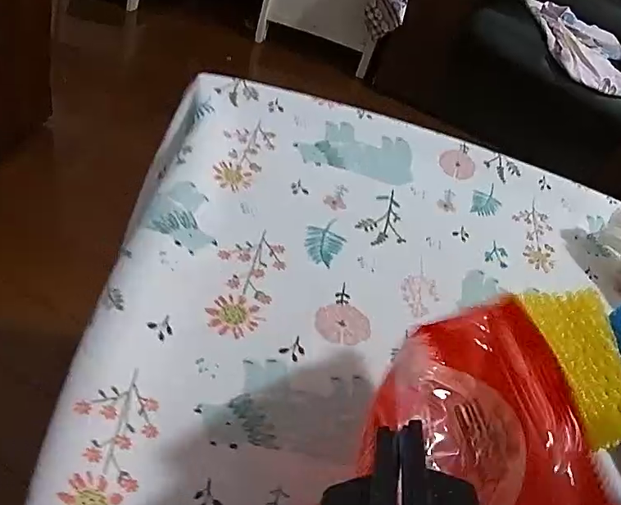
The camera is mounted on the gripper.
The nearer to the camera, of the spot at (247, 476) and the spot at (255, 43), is the spot at (247, 476).
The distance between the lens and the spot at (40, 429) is 598 mm.
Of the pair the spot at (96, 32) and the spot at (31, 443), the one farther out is the spot at (96, 32).
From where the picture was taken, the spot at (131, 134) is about 1074 mm away.
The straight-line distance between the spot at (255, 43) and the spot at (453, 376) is 1562 mm.
